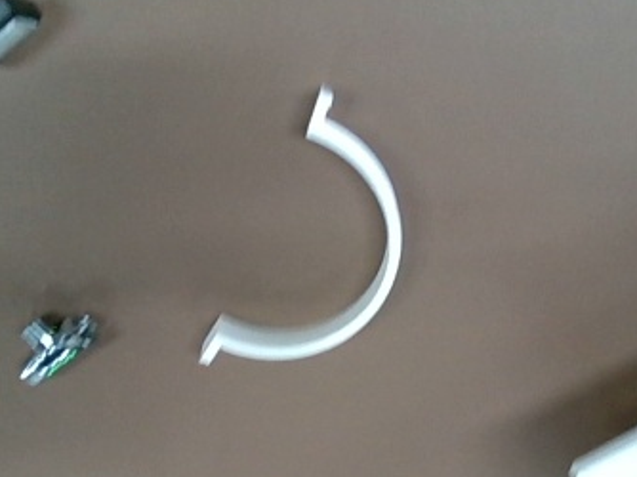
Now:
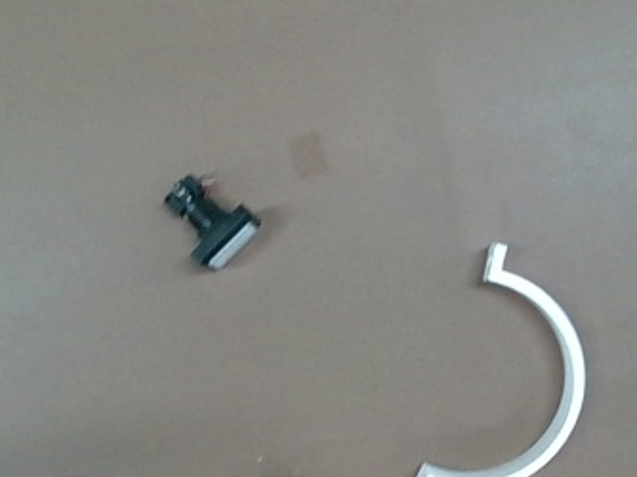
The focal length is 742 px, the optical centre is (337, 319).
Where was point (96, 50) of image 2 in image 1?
out of view
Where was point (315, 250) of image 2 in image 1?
[108, 61]
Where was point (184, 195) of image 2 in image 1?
out of view
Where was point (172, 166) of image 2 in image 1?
out of view
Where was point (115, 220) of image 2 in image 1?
out of view
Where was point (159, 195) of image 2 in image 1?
out of view
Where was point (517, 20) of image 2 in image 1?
out of view
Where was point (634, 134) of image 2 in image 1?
out of view
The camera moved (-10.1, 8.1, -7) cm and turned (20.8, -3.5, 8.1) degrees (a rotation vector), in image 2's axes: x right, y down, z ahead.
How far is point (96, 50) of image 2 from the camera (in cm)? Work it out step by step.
In image 1: out of view, so can't triangulate
Estimated depth: about 52.8 cm
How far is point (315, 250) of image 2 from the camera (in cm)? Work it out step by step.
In image 1: (108, 61)
Lens distortion: small
Corrected for the turn = (108, 61) rotated by (-20.8, 3.5, -8.1) degrees = (153, 370)
Disparity in x = 153 - 315 = -162 px
Pixels from centre = 153 - 337 = -184 px
Depth = (focal length * move right - pixels from centre * move ahead) / disparity = (742 * (-10.1) - (-184) * (-7)) / (-162) = (-7494.2 - 1288) / (-162) = -8782.2 / (-162) = 54.2 cm
